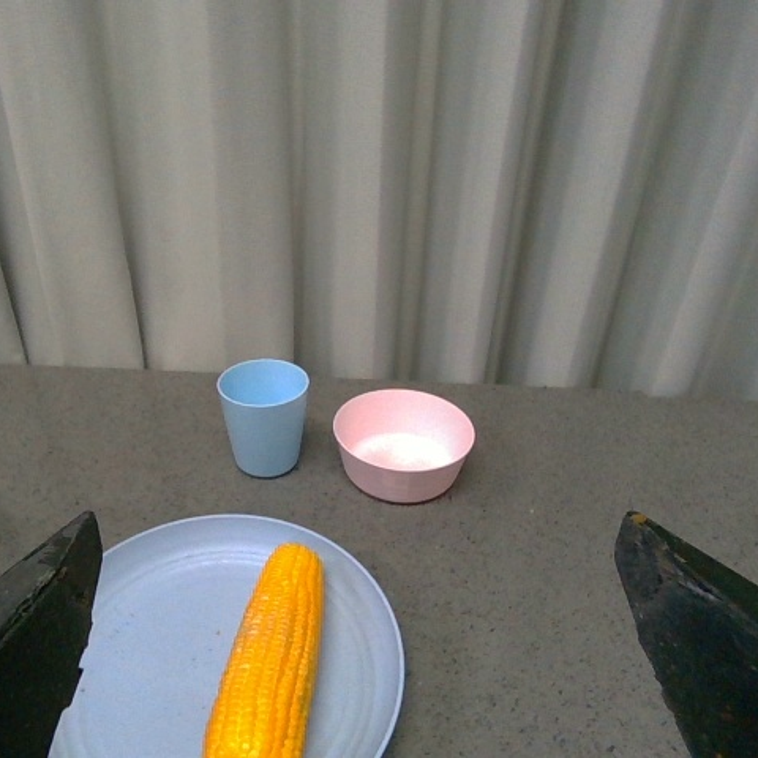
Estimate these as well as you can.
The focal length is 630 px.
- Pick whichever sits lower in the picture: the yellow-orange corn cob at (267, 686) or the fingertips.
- The yellow-orange corn cob at (267, 686) is lower in the picture.
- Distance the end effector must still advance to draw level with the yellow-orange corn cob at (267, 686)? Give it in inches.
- 5.0 in.
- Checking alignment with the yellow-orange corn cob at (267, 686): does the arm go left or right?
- Left, no doubt.
